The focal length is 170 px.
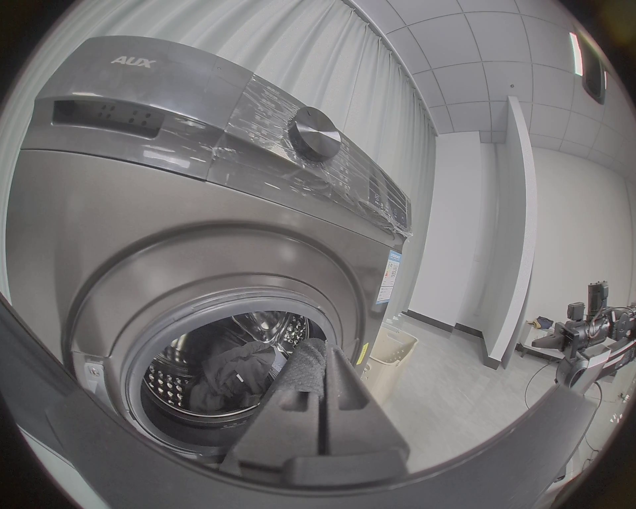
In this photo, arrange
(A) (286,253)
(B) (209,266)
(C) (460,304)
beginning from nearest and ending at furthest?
1. (B) (209,266)
2. (A) (286,253)
3. (C) (460,304)

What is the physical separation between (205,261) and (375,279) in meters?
0.27

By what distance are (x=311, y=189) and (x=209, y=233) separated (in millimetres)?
109

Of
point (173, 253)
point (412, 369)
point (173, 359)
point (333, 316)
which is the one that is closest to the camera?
point (173, 253)

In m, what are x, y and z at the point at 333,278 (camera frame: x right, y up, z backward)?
(0.023, -0.034, -0.239)

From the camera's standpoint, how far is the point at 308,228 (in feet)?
0.61

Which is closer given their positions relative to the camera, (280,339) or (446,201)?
(280,339)

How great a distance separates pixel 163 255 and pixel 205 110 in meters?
0.12

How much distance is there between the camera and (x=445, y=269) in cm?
192.9

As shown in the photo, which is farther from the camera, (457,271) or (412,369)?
(457,271)

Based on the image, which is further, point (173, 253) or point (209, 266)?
point (209, 266)

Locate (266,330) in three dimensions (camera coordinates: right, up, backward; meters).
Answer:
(-0.177, -0.266, -0.547)

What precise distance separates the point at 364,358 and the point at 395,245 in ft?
0.88

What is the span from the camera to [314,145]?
14.7cm

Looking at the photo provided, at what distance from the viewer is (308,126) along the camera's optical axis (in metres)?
0.14

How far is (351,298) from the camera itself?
0.28 m

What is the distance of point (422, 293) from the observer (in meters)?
2.10

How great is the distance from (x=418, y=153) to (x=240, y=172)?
218.5 cm

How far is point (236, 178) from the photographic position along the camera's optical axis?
0.13 metres

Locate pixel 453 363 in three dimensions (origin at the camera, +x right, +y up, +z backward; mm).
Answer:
(1164, -939, -1060)

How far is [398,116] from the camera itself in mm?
1255

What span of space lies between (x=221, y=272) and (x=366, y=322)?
0.28 meters

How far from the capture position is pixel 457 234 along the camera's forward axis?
1856mm
